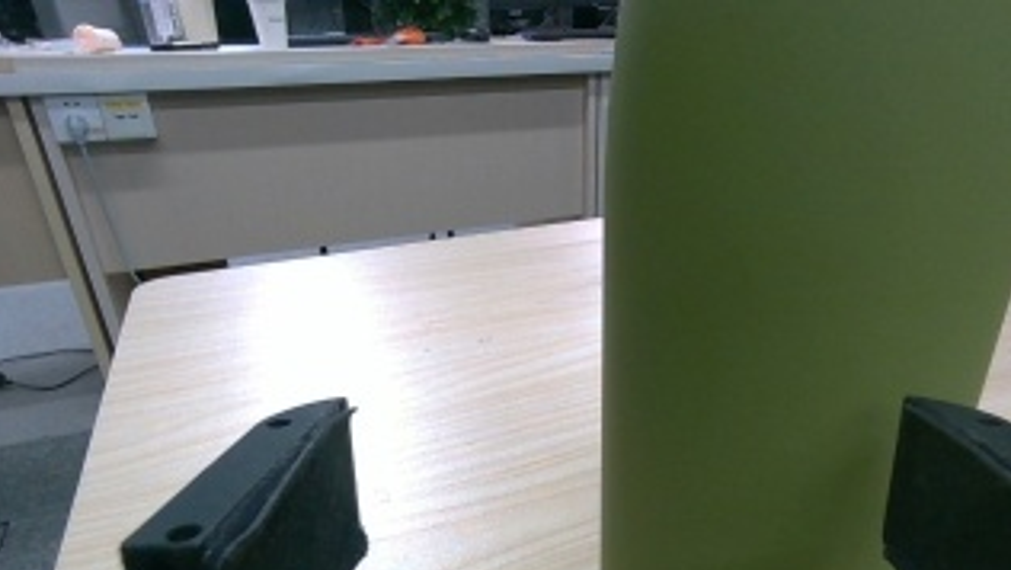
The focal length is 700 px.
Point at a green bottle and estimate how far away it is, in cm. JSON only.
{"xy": [833, 129], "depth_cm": 9.0}
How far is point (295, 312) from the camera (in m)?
0.43
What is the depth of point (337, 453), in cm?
8.7
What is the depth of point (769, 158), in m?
0.09
